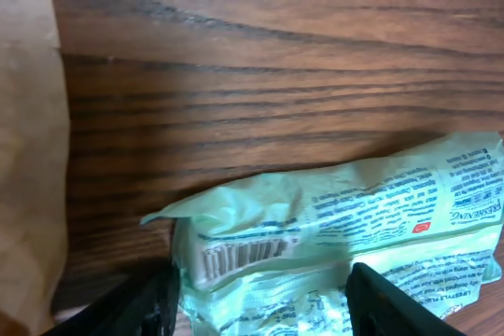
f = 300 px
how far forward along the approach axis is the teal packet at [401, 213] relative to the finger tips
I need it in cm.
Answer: 0.7 cm
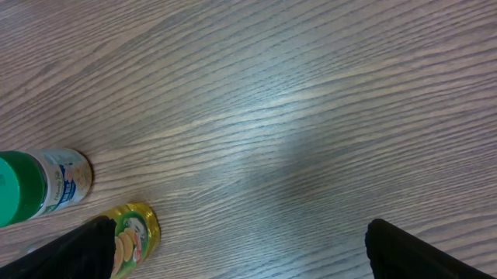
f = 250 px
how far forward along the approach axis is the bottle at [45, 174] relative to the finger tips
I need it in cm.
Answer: 12.2 cm
